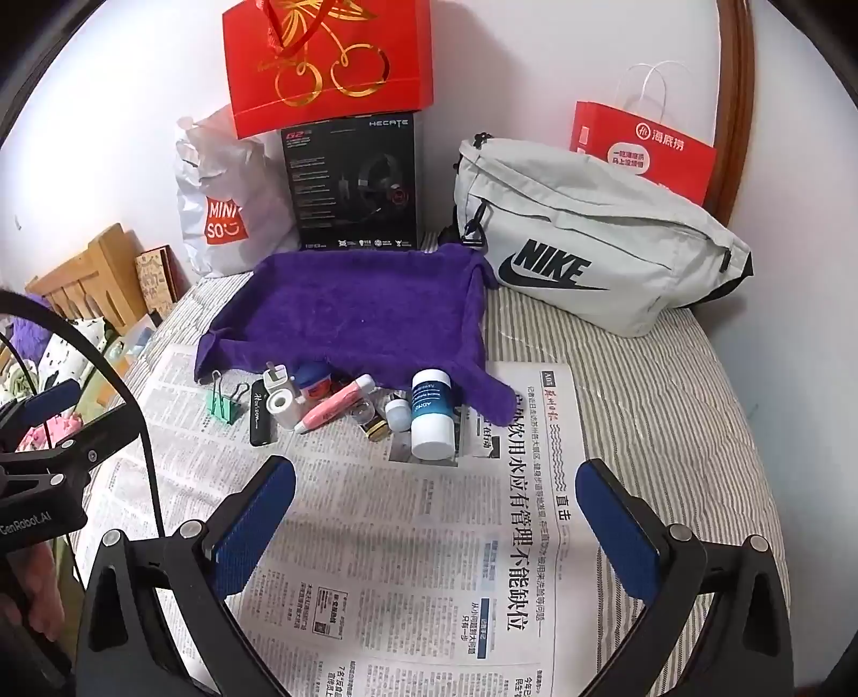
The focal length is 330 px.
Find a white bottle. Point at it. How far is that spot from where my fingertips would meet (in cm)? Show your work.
Where the fingertips would meet: pixel (438, 455), depth ≈ 12.9 cm
White bottle: pixel (433, 431), depth ≈ 26.0 cm
Ahead = object depth − fingertip depth = 26.0 − 12.9 = 13.1 cm
Right of the fingertips ≈ -0.3 cm
Down from the fingertips ≈ 1.7 cm
Total distance = √(ahead² + right² + down²) = √(13.1² + (-0.3)² + 1.7²) = 13.2 cm
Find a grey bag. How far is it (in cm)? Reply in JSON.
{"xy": [573, 231], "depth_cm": 34.6}
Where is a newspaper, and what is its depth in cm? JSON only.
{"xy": [412, 579], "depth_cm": 20.4}
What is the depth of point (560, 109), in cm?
39.5
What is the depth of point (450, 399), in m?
0.288
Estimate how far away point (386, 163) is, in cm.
41.4
